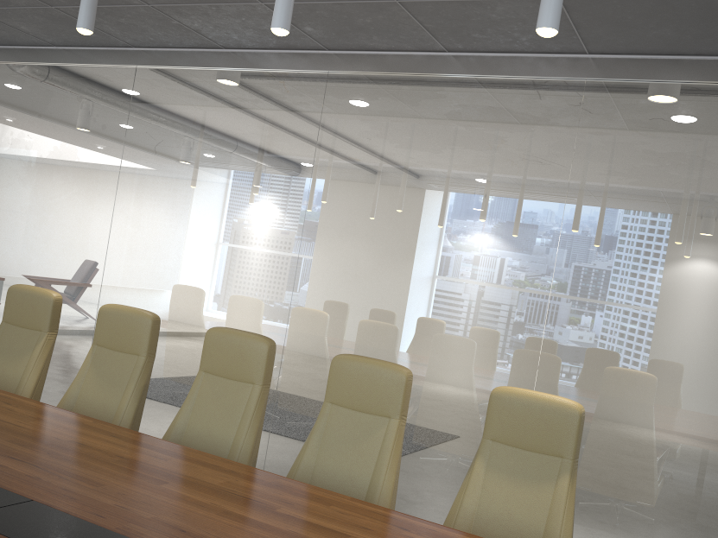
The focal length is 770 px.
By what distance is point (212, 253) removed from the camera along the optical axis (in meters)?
6.41

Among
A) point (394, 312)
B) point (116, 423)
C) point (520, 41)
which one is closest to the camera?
point (116, 423)

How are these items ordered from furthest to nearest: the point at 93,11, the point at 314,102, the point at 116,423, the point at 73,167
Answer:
1. the point at 73,167
2. the point at 314,102
3. the point at 116,423
4. the point at 93,11

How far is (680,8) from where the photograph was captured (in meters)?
4.14

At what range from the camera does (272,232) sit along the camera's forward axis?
6.16 meters

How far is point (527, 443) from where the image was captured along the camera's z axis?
3.40m

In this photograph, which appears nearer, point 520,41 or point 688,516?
point 688,516

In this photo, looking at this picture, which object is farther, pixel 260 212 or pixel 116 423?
pixel 260 212

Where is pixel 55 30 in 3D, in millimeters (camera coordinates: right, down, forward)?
(-2654, -2086, 6811)

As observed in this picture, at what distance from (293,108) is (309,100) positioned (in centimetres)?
16

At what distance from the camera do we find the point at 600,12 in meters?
4.39

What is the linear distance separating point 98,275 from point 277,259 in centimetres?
190

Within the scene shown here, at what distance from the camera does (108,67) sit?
280 inches

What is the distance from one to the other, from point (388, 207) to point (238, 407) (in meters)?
2.25

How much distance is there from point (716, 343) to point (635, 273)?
64 centimetres

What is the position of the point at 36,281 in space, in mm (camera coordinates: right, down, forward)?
(-3052, 124, 7305)

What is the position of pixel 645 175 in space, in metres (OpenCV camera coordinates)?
(1.84, -0.60, 4.91)

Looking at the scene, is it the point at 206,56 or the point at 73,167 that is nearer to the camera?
the point at 206,56

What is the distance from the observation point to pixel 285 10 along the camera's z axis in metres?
2.83

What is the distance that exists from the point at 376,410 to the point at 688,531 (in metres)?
2.33

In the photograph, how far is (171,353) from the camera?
21.4 feet

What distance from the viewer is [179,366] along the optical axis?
21.2 feet

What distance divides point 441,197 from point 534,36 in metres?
1.25
